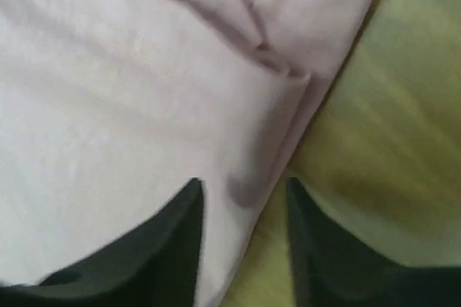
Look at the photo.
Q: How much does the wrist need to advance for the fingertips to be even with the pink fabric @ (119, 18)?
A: Around 6.9 cm
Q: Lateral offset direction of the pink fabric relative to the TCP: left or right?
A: Left
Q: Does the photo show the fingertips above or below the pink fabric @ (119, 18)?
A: Below
